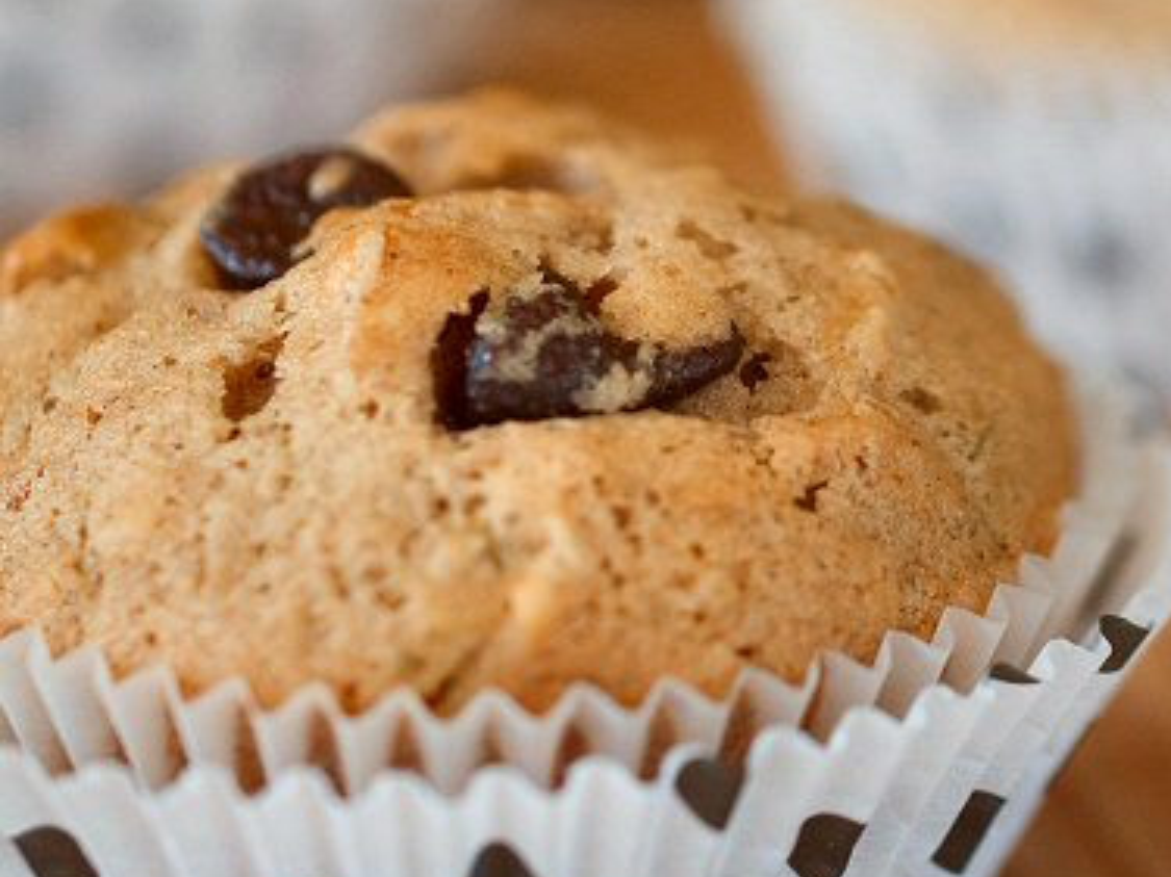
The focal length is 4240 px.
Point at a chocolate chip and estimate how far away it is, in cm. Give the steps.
Location: (563, 360)
Opposite edges: (435, 360), (738, 360)
Span in pixels = 738 - 435 = 303 px
Actual span ≈ 1.7 cm
Depth = focal length × actual span / span in pixels = 4240 × 1.7 / 303 = 23.8 cm
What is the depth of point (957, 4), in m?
0.30
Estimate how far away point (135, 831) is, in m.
0.23
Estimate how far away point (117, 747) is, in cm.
23.4
